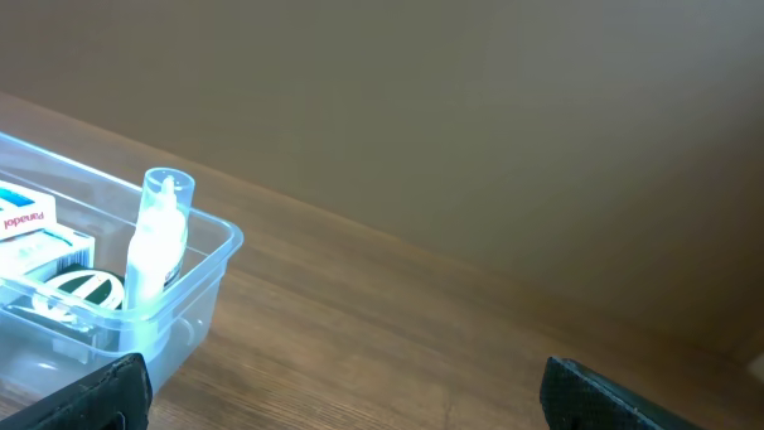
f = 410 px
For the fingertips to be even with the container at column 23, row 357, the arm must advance 5.5 in.
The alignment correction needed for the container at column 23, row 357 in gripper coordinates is 8.9 in to the left and 4.9 in down.
